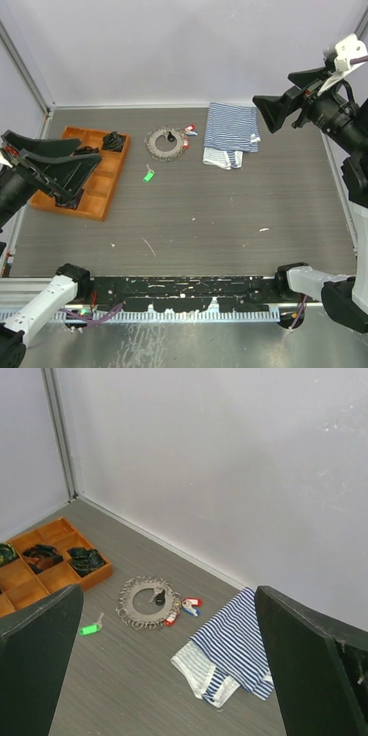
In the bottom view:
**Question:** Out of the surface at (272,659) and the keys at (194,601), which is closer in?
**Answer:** surface at (272,659)

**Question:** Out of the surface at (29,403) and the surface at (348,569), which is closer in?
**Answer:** surface at (348,569)

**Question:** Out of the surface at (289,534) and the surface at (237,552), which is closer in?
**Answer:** surface at (289,534)

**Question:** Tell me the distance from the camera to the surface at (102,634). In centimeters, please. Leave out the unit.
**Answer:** 71.3

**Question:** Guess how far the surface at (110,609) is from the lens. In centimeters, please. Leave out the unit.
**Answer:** 76.2

